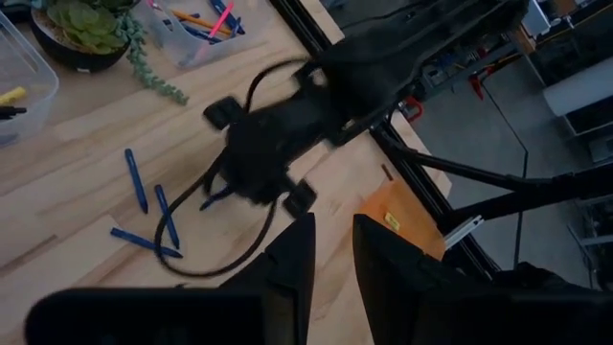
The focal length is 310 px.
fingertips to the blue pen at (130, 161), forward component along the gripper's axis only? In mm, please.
Roughly 282 mm.
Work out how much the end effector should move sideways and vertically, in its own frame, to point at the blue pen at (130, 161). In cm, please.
Left by 24.0 cm, down by 6.3 cm.
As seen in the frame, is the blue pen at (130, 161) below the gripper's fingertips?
No.
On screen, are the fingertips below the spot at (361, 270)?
No.
